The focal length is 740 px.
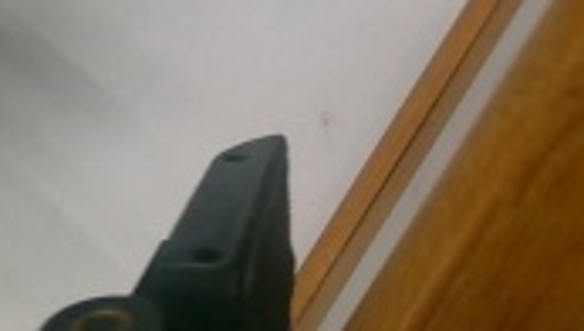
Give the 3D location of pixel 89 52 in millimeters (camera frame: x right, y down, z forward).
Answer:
(-62, -35, 235)

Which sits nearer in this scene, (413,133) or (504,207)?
(504,207)

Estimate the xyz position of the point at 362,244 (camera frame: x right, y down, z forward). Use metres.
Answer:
(0.018, 0.020, 0.183)

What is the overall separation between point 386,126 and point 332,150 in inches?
0.62

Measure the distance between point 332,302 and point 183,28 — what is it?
9.2cm

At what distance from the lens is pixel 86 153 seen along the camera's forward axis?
9.03 inches

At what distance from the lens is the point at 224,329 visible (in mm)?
73

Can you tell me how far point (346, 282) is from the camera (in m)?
0.184

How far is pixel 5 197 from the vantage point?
24.1 cm

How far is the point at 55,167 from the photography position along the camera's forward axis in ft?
0.766

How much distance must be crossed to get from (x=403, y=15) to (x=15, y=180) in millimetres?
133

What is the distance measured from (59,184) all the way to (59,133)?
1.6 centimetres

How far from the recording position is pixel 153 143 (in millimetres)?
218

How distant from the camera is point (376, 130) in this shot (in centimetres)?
18.6

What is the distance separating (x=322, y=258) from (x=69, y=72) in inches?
4.15

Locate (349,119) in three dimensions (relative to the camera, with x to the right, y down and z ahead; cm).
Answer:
(1.5, -1.2, 19.0)

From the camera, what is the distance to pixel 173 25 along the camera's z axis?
0.725 ft

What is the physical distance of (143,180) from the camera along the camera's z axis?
218mm

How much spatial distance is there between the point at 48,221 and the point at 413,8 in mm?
127
